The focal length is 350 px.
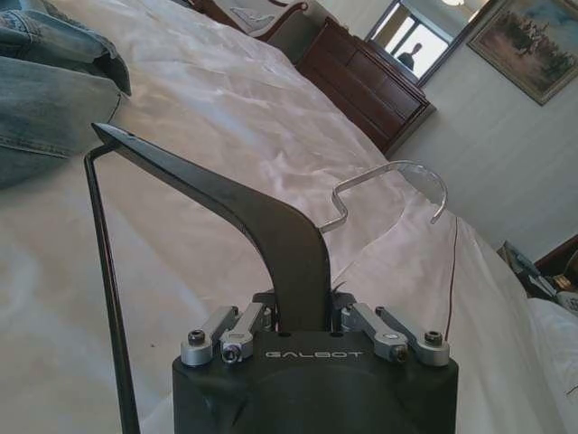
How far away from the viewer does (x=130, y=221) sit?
0.404 meters

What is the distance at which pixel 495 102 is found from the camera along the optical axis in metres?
2.969

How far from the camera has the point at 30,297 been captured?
0.292 metres

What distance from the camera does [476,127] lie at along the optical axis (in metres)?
3.067

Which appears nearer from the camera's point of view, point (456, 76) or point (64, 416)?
point (64, 416)

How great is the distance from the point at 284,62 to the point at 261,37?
1669mm

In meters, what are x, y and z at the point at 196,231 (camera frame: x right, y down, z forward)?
(-0.114, 0.017, 0.455)

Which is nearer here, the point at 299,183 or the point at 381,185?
the point at 299,183

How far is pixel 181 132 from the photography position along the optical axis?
2.073ft

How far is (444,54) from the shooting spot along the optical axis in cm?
304.1

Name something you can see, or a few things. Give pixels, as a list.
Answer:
- hanger (226, 203)

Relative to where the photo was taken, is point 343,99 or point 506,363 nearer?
point 506,363

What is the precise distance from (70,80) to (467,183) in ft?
11.013

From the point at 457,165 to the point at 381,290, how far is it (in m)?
3.056

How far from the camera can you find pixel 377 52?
126.27 inches

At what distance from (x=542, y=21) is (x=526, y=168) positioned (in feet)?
3.715

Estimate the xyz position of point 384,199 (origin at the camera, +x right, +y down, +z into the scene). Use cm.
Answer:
(30.6, -6.0, 108.8)

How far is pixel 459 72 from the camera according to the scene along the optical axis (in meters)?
3.050
